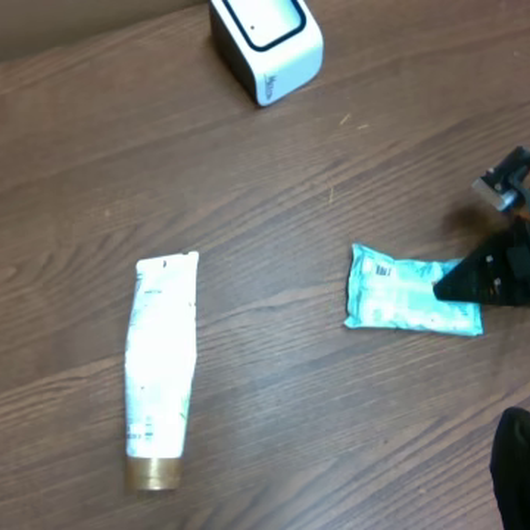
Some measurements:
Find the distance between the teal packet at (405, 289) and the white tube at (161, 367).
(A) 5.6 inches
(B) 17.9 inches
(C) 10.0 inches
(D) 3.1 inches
(C)
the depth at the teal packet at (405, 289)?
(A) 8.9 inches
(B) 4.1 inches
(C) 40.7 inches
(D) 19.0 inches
(D)
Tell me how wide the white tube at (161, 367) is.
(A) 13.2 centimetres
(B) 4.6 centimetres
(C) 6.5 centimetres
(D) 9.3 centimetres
(C)
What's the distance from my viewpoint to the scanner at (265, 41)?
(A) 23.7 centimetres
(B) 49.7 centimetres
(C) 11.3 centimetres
(B)
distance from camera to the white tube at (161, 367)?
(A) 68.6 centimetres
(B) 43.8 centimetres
(B)
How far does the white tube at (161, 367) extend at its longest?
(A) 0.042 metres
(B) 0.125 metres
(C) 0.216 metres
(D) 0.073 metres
(C)
